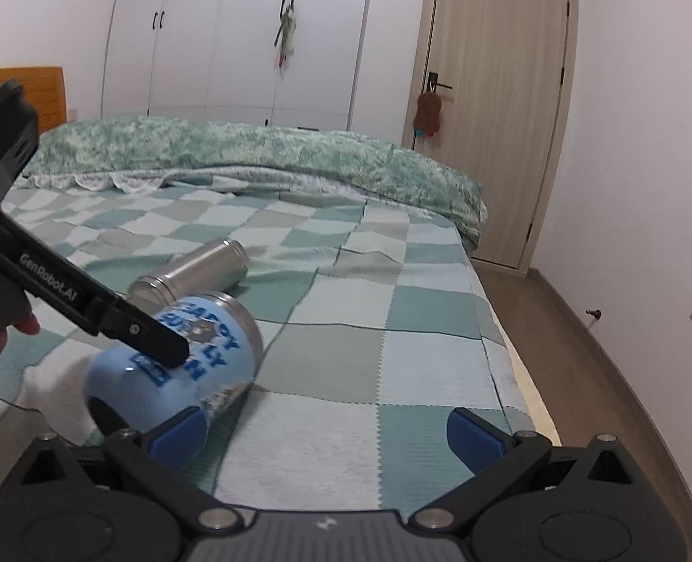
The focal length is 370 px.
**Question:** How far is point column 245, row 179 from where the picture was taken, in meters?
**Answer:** 0.840 meters

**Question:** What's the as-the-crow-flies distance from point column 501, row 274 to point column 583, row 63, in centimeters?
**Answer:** 142.4 centimeters

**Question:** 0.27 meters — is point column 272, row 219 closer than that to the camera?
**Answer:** Nope

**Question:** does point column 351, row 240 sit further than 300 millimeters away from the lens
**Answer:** Yep

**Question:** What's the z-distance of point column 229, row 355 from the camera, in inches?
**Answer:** 8.2 inches

